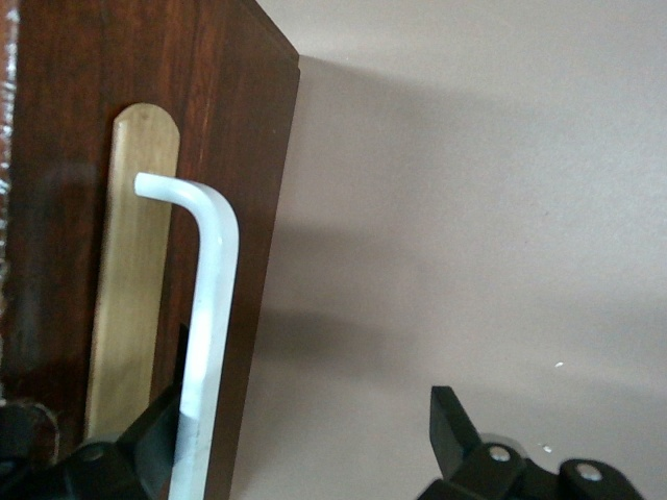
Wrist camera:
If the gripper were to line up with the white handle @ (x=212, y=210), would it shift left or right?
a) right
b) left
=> b)
